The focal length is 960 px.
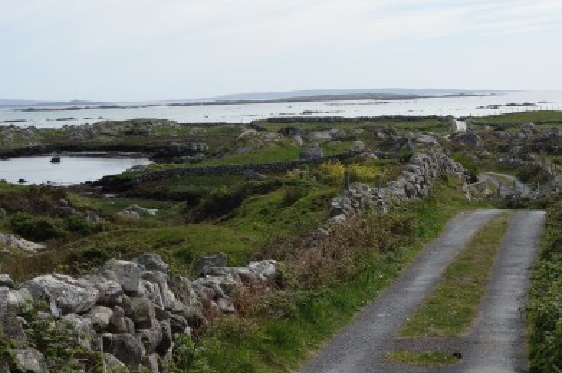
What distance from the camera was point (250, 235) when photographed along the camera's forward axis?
132 feet

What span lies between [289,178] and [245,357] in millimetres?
42600

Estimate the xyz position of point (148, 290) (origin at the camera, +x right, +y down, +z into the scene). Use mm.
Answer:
(-2398, 1912, 17921)

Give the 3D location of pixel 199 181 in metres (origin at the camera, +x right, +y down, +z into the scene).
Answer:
(-6.58, -0.39, 79.21)

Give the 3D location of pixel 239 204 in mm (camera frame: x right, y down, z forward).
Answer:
(-2393, 1061, 56695)

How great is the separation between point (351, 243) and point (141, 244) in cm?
1015

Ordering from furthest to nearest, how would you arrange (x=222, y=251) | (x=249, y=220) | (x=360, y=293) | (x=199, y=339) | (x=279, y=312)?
(x=249, y=220) → (x=222, y=251) → (x=360, y=293) → (x=279, y=312) → (x=199, y=339)

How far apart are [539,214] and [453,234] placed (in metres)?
7.72

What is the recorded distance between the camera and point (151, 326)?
16.9 metres

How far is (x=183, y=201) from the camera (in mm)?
70375

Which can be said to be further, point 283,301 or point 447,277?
point 447,277

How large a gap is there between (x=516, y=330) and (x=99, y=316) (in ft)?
35.3

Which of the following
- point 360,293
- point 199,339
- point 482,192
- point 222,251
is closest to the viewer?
point 199,339

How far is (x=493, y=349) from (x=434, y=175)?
40606 mm

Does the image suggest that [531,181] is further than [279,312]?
Yes

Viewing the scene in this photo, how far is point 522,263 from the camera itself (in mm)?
31502

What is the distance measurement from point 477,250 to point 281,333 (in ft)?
51.6

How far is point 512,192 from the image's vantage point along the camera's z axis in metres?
61.3

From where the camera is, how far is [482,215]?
4619 cm

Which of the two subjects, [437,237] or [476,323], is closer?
[476,323]

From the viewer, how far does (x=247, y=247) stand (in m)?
36.6

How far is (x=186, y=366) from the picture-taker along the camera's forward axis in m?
16.9

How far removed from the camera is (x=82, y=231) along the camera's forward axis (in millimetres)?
48659
